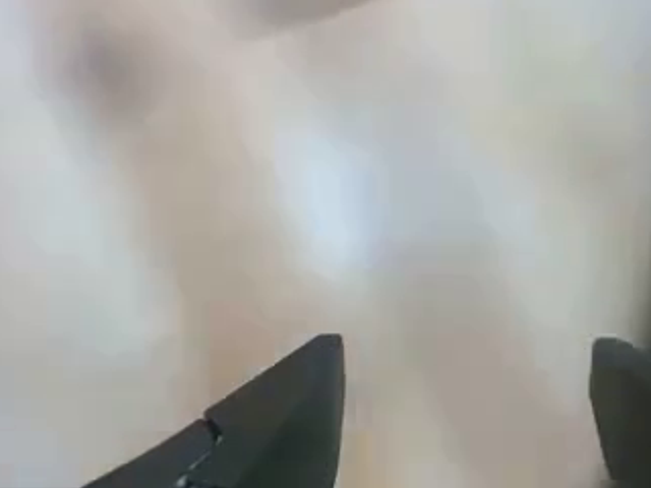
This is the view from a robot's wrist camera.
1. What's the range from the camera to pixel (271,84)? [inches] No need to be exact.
The camera is 7 inches from pixel (271,84).
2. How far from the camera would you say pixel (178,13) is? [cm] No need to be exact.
16 centimetres from the camera.
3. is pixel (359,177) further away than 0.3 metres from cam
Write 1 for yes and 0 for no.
0
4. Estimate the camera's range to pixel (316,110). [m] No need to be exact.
Roughly 0.17 metres.
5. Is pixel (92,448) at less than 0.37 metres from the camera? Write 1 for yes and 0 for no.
1
